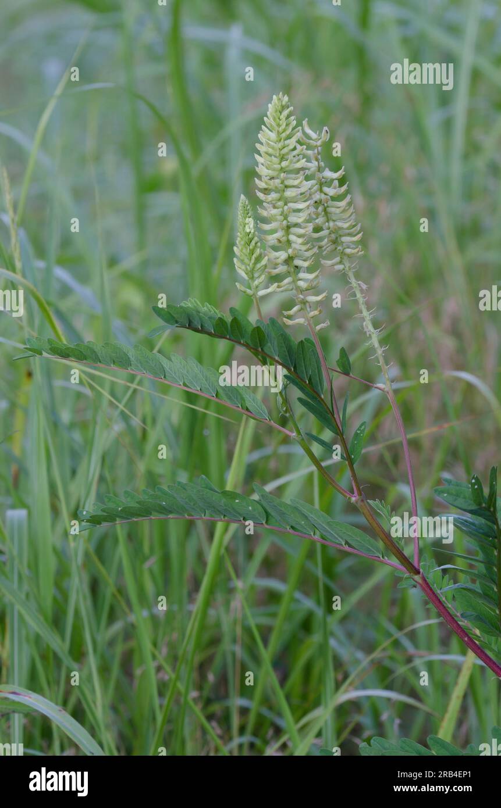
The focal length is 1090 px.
<question>the hairy stem at column 388, row 392, width
Give it in inches.</question>
<answer>0.1</answer>
